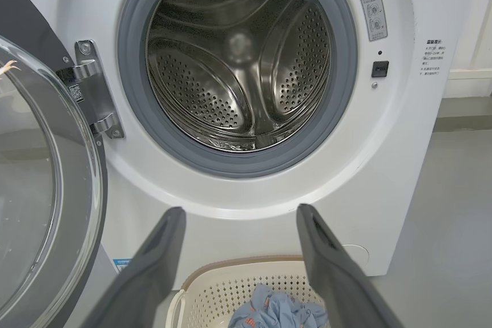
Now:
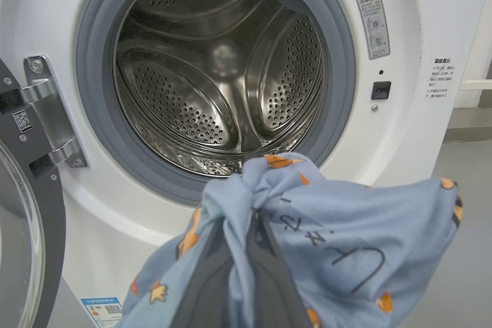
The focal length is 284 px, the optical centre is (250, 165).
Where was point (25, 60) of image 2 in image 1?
[76, 44]
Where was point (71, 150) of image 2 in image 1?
[111, 122]
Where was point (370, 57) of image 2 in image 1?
[370, 39]
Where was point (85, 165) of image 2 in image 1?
[122, 136]
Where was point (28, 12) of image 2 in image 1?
[80, 4]
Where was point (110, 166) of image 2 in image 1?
[143, 137]
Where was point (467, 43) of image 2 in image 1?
[456, 25]
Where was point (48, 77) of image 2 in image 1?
[95, 58]
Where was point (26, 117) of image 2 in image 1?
[79, 91]
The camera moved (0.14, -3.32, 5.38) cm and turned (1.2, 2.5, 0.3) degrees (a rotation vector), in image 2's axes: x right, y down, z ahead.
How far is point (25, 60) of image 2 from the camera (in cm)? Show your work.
Same point in image 1: (76, 44)
Lens distortion: too large to triangulate
Depth ≈ 28.5 cm
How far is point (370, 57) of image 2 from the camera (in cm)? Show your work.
Same point in image 1: (370, 39)
Lens distortion: small
With the camera's turn undone = (370, 39) rotated by (-1.2, -2.5, -0.3) degrees = (354, 48)
Disparity in x = 354 − 370 = -16 px
Pixels from centre = 354 − 250 = 104 px
Depth = (focal length × move right − pixels from centre × move ahead) / disparity = (284 × 0.14 − 104 × 5.38) / (-16) = (39.76 − 559.52) / (-16) = -519.76 / (-16) = 32.5 cm
